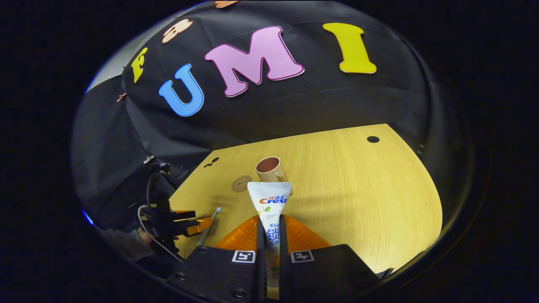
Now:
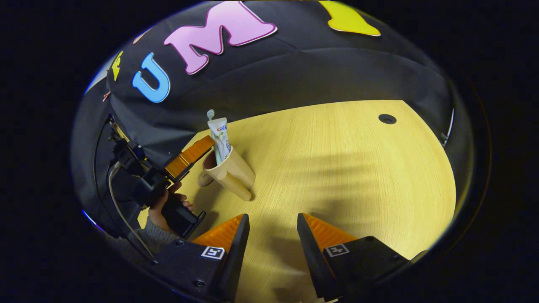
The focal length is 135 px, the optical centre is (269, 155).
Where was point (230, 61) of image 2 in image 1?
[264, 92]
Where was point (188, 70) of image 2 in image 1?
[226, 92]
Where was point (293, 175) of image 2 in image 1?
[316, 176]
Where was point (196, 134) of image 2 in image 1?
[212, 152]
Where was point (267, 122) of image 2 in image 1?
[286, 144]
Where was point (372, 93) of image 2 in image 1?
[363, 121]
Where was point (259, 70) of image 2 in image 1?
[284, 103]
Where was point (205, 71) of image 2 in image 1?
[242, 97]
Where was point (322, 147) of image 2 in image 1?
[331, 159]
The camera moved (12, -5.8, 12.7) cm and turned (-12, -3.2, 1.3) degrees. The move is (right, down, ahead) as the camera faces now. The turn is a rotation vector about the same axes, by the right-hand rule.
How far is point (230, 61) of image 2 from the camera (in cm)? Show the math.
Match in image 1: (264, 92)
Lens distortion: too large to triangulate
Depth ≈ 32.4 cm
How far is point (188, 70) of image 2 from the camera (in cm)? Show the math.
Match in image 1: (226, 92)
Lens distortion: too large to triangulate
Depth ≈ 34.2 cm
